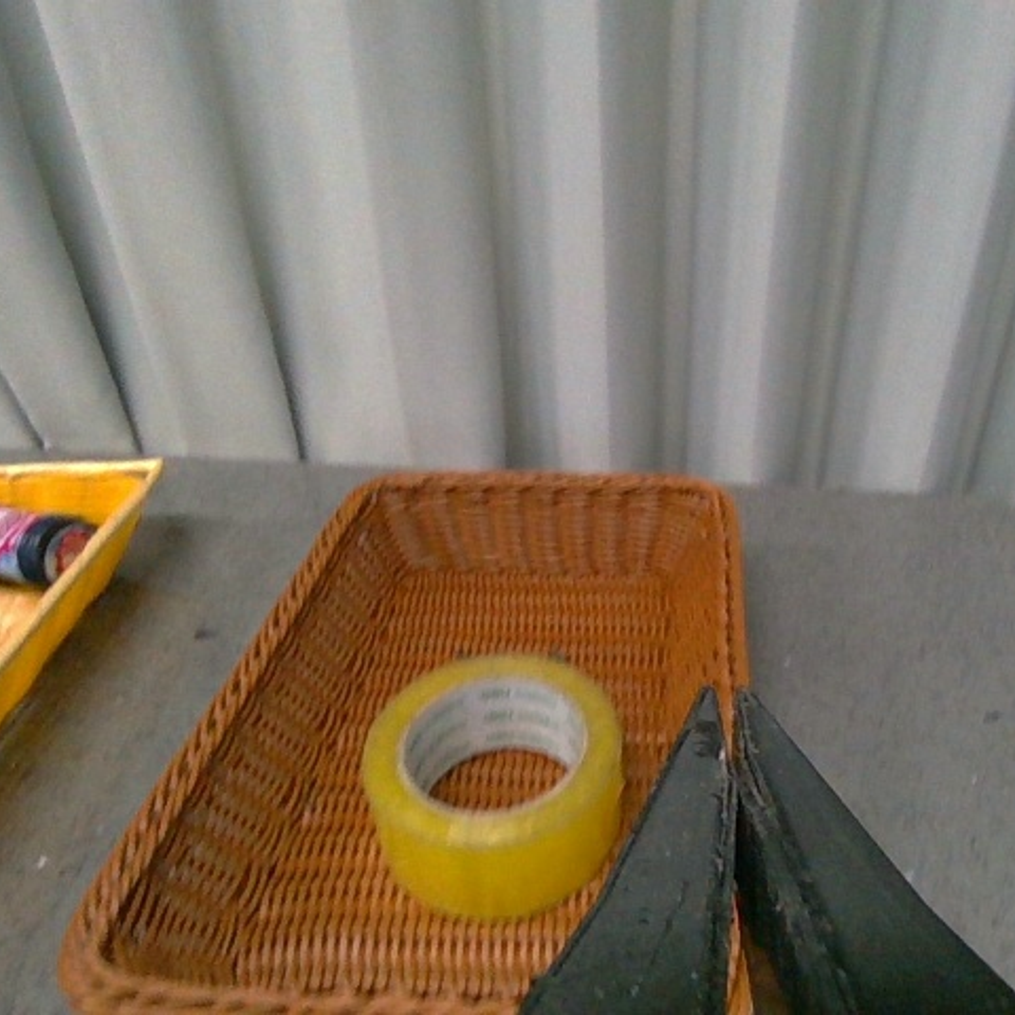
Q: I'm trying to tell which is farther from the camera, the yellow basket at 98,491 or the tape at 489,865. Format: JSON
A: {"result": "yellow basket"}
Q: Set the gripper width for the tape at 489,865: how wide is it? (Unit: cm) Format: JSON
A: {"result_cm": 10.6}
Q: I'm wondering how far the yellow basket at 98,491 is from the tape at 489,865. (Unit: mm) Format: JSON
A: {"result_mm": 433}
